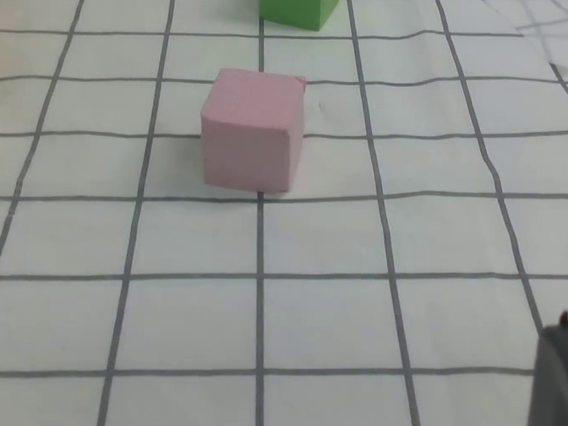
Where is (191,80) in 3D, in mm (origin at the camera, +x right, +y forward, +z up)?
(-43, 356, 62)

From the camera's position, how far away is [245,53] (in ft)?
1.22

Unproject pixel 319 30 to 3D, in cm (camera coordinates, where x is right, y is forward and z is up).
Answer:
(1.8, 38.9, 9.3)

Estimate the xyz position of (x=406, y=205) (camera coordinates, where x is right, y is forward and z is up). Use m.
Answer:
(0.048, 0.298, 0.003)

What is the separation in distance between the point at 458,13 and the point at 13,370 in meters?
0.28

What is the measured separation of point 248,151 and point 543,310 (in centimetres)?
12.0

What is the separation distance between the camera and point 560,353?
9.9 centimetres

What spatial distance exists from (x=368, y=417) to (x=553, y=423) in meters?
0.15

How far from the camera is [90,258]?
278mm

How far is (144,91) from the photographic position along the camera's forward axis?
35.0 centimetres

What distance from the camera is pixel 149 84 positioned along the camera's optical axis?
35.3 cm

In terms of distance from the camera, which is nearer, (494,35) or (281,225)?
(281,225)

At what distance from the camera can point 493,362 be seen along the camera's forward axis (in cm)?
24.8

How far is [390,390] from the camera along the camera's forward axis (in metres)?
0.24

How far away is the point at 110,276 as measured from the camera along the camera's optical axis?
0.27 meters

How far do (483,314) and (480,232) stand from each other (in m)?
0.04

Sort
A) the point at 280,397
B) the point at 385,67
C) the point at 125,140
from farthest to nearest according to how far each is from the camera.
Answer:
the point at 385,67
the point at 125,140
the point at 280,397

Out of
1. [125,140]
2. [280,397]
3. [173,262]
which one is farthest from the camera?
[125,140]

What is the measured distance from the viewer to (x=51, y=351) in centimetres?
24.9

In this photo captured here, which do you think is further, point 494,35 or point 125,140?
point 494,35

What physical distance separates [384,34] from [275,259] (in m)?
0.16
